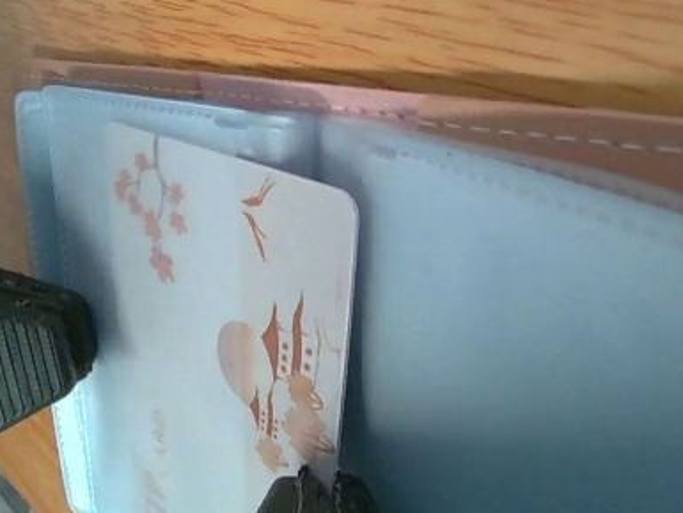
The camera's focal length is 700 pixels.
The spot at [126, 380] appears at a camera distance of 0.133 metres.
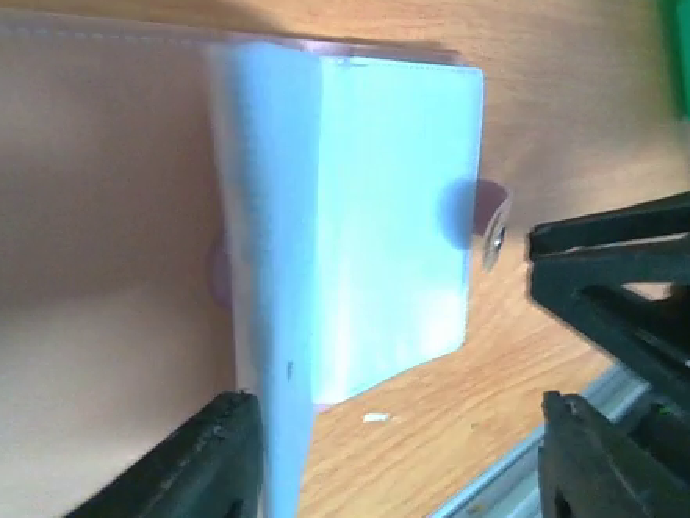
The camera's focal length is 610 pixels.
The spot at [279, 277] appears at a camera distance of 0.147 metres.
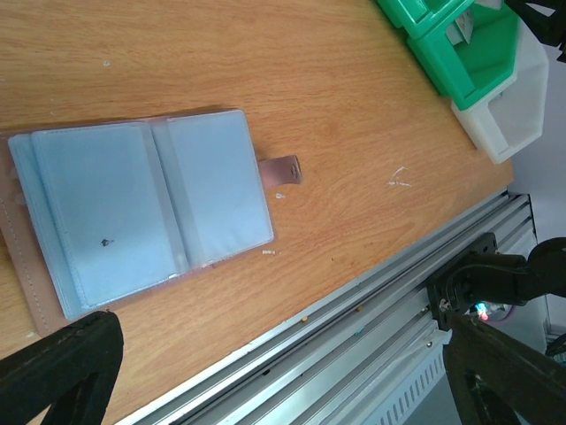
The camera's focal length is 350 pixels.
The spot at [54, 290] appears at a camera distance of 0.177 metres.
